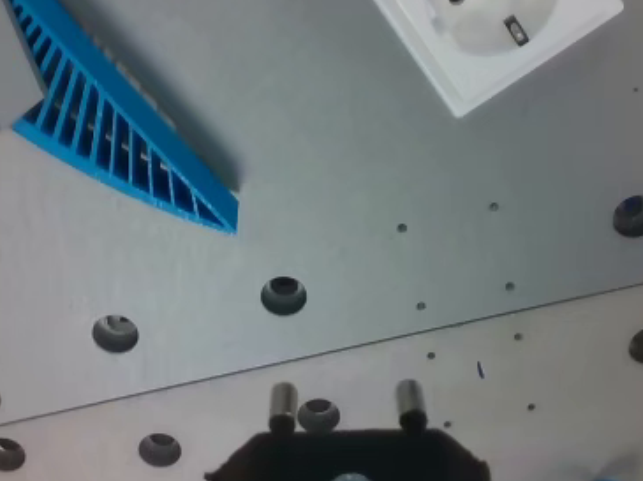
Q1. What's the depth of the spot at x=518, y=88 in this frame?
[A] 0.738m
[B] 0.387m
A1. [B]

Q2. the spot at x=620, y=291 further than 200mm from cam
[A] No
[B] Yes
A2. [B]

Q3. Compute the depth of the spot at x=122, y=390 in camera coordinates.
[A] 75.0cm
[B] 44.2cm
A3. [B]

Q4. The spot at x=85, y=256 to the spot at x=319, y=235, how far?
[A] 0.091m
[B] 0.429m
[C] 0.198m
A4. [A]

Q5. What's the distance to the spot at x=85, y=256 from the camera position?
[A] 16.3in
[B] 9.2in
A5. [A]

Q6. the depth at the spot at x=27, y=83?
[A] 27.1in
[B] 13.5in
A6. [B]

